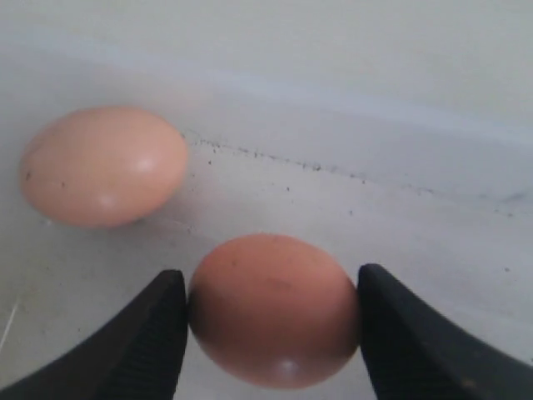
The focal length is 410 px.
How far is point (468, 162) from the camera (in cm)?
15.5
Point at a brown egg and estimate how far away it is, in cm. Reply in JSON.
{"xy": [275, 304], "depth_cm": 9.3}
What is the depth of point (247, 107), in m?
0.170
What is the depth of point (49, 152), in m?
0.127
